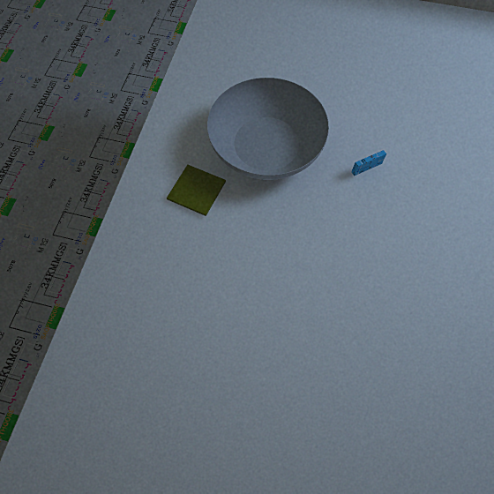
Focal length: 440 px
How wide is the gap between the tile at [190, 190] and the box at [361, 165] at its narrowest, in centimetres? 26.8
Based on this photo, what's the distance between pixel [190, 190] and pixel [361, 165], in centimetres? 35.7
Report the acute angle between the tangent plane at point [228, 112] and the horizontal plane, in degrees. 45
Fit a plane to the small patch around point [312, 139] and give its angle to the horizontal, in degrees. 39
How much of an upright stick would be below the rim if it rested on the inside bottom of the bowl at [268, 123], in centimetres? 6.5
